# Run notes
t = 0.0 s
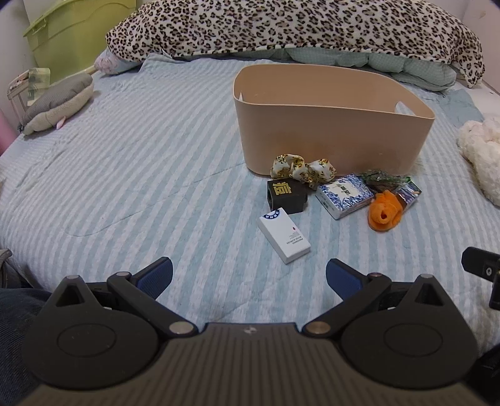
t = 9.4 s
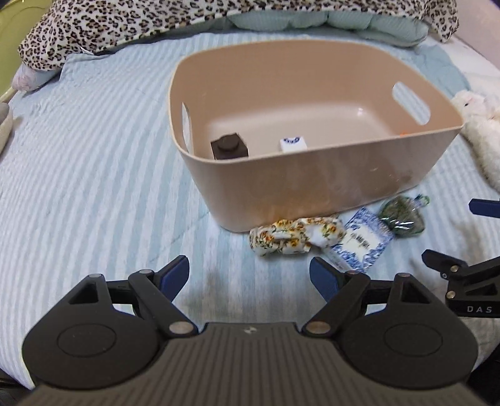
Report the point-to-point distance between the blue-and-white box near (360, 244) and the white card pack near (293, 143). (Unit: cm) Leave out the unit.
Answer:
14.6
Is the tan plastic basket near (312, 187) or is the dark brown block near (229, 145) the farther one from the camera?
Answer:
dark brown block
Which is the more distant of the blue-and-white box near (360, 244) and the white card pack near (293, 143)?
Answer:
white card pack
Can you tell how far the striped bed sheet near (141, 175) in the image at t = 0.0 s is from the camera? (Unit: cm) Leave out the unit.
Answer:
34.3
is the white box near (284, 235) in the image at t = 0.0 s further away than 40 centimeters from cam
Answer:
no
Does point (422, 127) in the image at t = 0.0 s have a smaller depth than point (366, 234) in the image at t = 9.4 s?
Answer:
no
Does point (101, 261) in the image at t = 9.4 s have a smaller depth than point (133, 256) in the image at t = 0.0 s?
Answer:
yes
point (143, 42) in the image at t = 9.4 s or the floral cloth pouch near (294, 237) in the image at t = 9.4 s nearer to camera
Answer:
floral cloth pouch near (294, 237) in the image at t = 9.4 s
